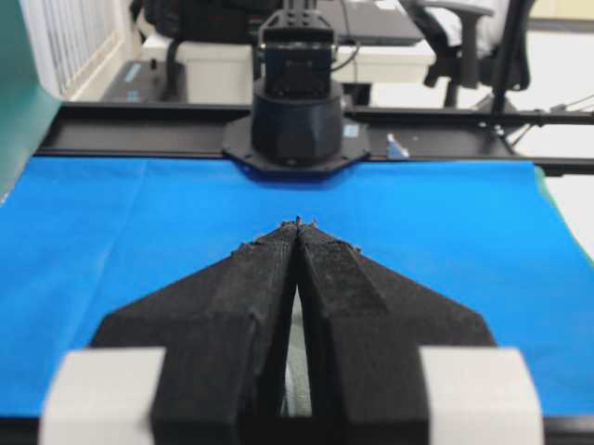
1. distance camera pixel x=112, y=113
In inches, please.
Estimated at 34.7 in.
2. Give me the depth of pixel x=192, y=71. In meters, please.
Maybe 1.275 m.
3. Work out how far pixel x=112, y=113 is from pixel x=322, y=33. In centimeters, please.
Close to 38.2 cm.
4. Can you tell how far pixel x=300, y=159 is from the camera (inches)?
That's 28.5 in.
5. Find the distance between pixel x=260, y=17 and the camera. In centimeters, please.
It's about 121.3 cm away.
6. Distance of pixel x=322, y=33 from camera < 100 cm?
Yes.
